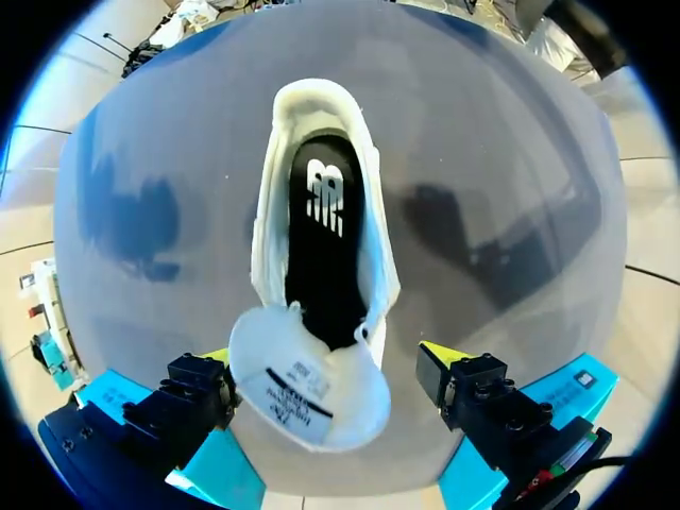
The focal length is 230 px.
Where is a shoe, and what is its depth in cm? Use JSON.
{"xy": [322, 154], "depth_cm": 15.9}
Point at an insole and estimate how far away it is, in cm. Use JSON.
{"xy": [326, 186], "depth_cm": 16.7}
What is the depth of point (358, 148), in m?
0.120
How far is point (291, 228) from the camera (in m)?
0.177
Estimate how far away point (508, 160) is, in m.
0.196
